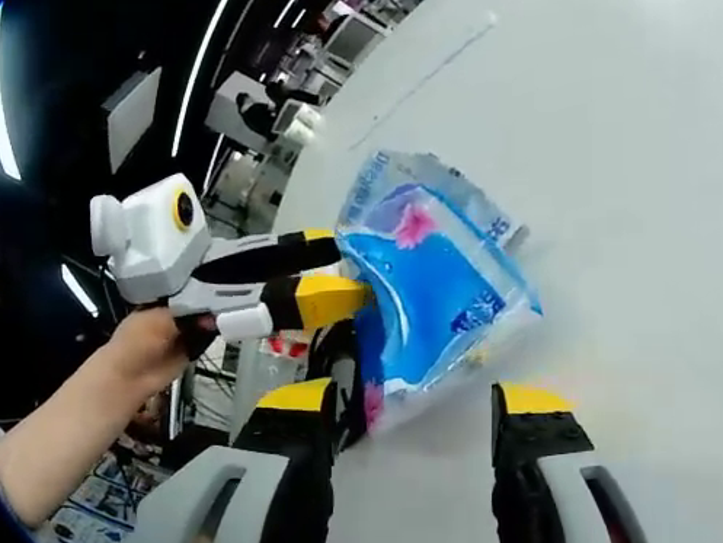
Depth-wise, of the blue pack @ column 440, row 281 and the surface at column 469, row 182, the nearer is the blue pack @ column 440, row 281.
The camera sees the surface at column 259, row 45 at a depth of 2.58 meters.
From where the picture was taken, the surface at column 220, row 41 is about 3.62 meters away.
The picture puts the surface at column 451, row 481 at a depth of 0.13 meters.
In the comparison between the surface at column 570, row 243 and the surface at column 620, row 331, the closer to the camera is the surface at column 620, row 331.
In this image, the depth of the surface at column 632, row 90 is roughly 0.10 meters.
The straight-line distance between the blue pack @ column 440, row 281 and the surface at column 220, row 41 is 5.66 meters.
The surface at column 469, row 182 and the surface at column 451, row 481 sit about 0.18 meters from each other.
